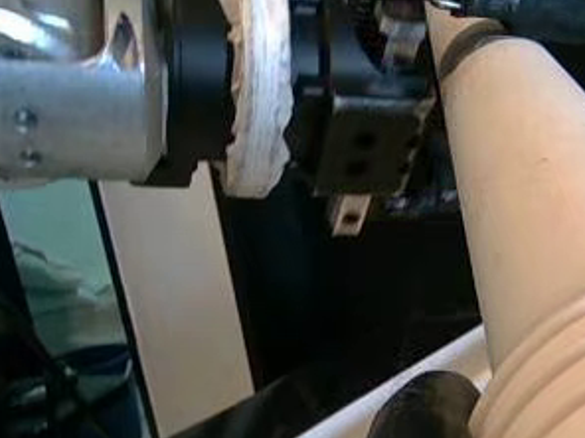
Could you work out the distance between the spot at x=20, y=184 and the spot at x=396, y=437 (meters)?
Just about 0.182 m.
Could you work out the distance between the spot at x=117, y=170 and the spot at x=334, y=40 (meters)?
Just about 0.070 m.
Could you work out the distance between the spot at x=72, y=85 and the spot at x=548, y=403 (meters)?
Just about 0.179 m.
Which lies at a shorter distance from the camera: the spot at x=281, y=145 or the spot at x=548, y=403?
Going with the spot at x=548, y=403.
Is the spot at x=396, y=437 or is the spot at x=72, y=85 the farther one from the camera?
The spot at x=72, y=85 is the more distant one.
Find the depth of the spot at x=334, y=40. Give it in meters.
Its depth is about 0.224 m.
